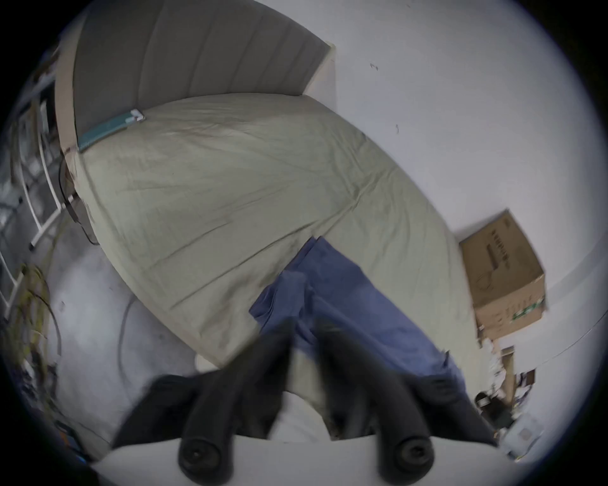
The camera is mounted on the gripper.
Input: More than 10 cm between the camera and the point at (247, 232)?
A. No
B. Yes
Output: B
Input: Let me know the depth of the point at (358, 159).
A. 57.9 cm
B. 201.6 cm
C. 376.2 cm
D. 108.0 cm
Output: A
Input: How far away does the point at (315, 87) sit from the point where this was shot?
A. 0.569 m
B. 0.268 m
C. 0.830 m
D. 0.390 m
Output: C
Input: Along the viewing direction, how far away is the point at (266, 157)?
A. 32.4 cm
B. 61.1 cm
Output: A
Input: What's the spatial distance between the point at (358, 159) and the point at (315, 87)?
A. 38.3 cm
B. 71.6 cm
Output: B
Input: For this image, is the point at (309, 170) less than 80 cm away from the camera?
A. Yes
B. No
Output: A
